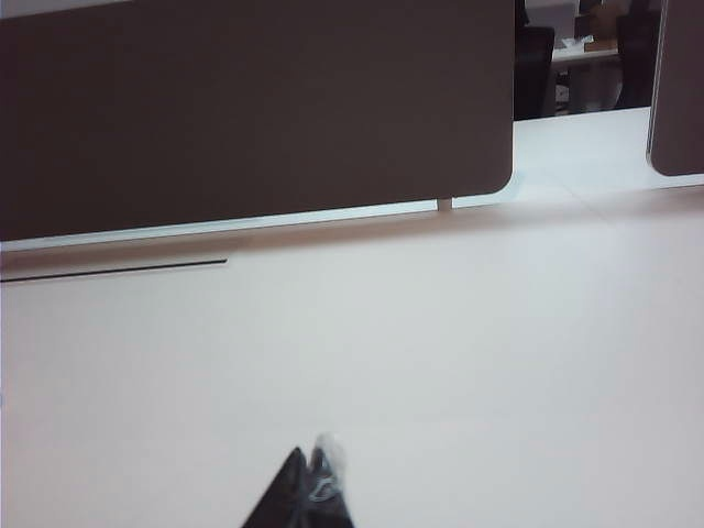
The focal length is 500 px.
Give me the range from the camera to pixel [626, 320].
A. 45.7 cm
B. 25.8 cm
A.
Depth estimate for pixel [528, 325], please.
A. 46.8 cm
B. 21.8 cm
A.
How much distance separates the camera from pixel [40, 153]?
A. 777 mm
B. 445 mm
A.
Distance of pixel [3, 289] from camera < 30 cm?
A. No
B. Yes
A.
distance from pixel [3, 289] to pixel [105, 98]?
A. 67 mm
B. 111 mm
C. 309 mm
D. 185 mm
C.
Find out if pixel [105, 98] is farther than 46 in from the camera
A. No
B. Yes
A.
